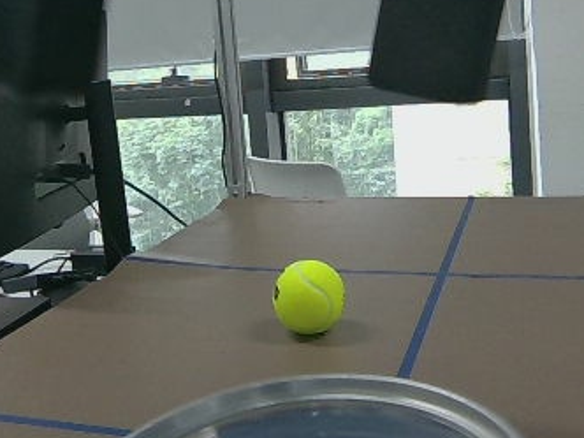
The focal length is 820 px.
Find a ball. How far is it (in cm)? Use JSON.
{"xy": [306, 289], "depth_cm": 73.9}
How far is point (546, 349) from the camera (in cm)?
68.4
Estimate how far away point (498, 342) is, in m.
0.708
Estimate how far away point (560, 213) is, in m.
1.122
